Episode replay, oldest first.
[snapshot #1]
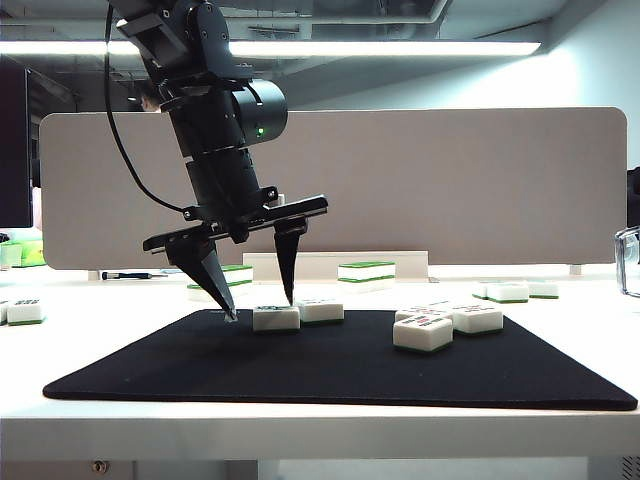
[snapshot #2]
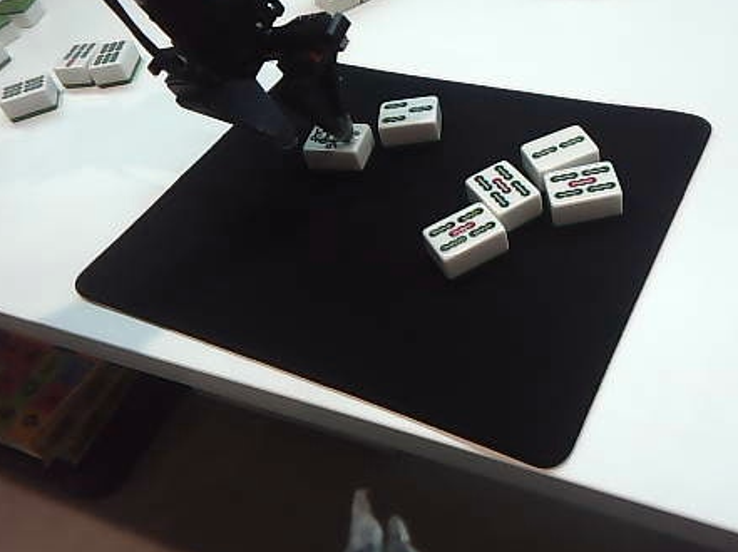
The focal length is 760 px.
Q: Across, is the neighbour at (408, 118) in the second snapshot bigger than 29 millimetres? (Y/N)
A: Y
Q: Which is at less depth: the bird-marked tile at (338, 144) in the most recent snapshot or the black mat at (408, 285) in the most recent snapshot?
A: black mat
